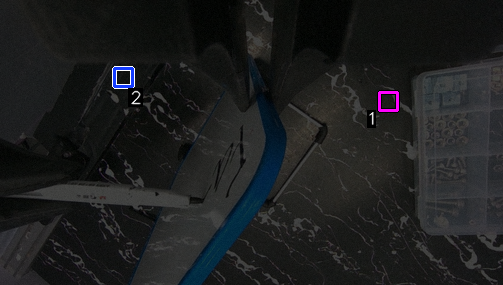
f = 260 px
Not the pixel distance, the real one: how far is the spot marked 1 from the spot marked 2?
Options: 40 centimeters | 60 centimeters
40 centimeters
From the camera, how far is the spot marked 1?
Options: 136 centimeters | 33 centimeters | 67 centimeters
33 centimeters
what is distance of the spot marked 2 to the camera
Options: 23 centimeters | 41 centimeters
41 centimeters
